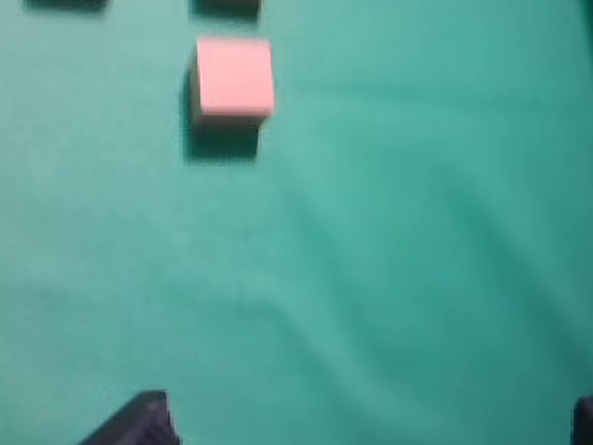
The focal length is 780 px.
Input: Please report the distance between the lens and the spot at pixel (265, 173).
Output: 350 millimeters or so.
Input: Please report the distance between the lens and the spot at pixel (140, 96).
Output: 343 millimeters or so.
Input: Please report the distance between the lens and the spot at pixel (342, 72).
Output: 369 millimeters or so.
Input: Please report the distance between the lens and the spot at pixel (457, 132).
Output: 379 millimeters or so.
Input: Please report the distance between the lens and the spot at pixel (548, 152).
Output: 390 millimeters or so.
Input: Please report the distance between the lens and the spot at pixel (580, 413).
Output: 108 millimeters or so.
